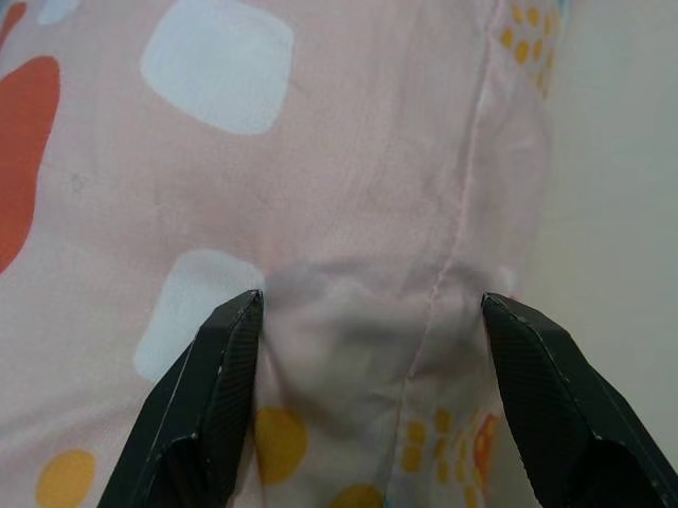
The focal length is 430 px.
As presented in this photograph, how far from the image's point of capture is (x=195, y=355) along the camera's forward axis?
7.9 centimetres

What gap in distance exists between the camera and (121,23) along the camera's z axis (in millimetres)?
113

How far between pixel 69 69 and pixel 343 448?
11.6cm

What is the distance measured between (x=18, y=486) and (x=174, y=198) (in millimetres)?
68

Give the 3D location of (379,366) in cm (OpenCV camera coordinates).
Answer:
(0.9, 2.6, 9.7)

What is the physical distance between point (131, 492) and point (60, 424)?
44 mm

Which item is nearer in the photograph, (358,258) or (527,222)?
(358,258)

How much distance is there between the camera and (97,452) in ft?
0.300

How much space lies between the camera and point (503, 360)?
9.9cm

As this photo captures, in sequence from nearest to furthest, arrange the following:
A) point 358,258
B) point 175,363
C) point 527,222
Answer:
point 175,363, point 358,258, point 527,222

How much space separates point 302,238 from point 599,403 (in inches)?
2.57

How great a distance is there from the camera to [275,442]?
96 millimetres

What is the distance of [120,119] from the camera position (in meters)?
0.108

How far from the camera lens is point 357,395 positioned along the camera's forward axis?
96 millimetres

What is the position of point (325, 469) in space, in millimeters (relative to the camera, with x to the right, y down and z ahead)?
(-3, 48, 96)

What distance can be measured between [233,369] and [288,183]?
45mm

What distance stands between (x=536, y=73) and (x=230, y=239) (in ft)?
0.373

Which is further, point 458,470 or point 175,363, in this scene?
point 458,470

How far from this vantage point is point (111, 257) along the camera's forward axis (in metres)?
0.102

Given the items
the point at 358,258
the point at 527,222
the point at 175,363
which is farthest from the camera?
the point at 527,222

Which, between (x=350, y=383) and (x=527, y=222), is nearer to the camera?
(x=350, y=383)

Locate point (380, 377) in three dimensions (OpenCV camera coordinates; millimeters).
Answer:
(10, 28, 97)

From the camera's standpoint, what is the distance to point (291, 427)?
97 millimetres
